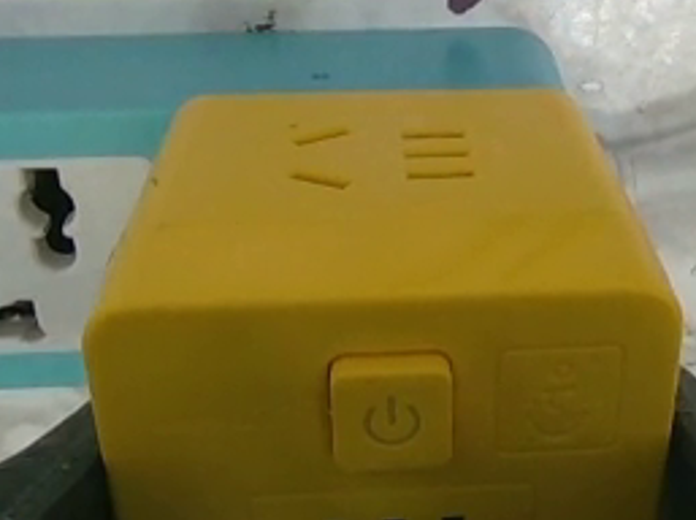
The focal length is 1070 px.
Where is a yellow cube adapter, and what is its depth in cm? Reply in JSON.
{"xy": [383, 337], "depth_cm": 10.4}
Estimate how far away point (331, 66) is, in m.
0.168
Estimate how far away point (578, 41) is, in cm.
18.3
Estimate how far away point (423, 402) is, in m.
0.106
